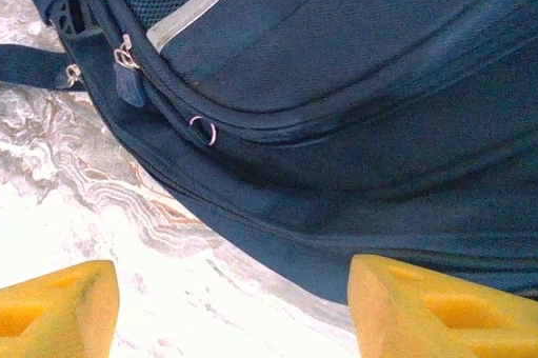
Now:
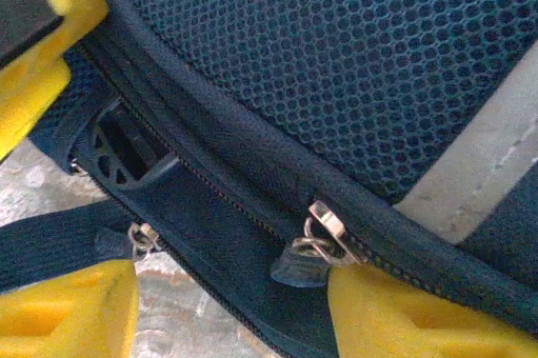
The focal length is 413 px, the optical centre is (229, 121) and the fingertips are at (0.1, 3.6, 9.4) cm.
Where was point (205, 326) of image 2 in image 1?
[103, 139]
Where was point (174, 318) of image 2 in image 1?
[87, 131]
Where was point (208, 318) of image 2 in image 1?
[106, 135]
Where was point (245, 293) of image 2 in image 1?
[111, 109]
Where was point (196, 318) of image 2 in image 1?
[100, 133]
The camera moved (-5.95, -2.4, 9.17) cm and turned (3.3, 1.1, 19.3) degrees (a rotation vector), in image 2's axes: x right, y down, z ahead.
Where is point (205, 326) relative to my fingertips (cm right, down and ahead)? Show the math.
In image 1: (103, 139)
Lens distortion: small
Without the rotation = (103, 139) rotated by (-3.3, -1.1, -19.3) degrees = (111, 205)
Shift in y = 205 - 326 = -121 px
Pixels from centre = 205 - 121 = 84 px
Depth = (focal length · move down - pixels from centre · move ahead) / shift = (413 · (-2.4) - 84 · 9.17) / (-121) = (-991.2 - 770.28) / (-121) = -1761.48 / (-121) = 14.6 cm
Right of the camera = (x - centre x) · depth / focal length = (205 - 229) · 14.6 / 413 = -0.8 cm
Down from the camera = (y - centre y) · depth / focal length = (326 - 121) · 14.6 / 413 = 7.2 cm
Offset = (right, down, depth) - fingertips = (-0.8, 7.2, 14.6) - (0.1, 3.6, 9.4) = (-0.9, 3.6, 5.2) cm
Would the fingertips close on that exact spot? no
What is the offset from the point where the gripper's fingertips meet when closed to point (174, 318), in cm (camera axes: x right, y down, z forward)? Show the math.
In image 1: (87, 131)
Lens distortion: small
Without the rotation = (87, 131) rotated by (-3.3, -1.1, -19.3) degrees = (93, 203)
Shift in y = 203 - 318 = -115 px
Pixels from centre = 203 - 121 = 82 px
Depth = (focal length · move down - pixels from centre · move ahead) / shift = (413 · (-2.4) - 82 · 9.17) / (-115) = (-991.2 - 751.94) / (-115) = -1743.14 / (-115) = 15.2 cm
Right of the camera = (x - centre x) · depth / focal length = (174 - 229) · 15.2 / 413 = -2.0 cm
Down from the camera = (y - centre y) · depth / focal length = (318 - 121) · 15.2 / 413 = 7.3 cm
Offset = (right, down, depth) - fingertips = (-2.0, 7.3, 15.2) - (0.1, 3.6, 9.4) = (-2.1, 3.7, 5.8) cm
Would the fingertips close on that exact spot? no
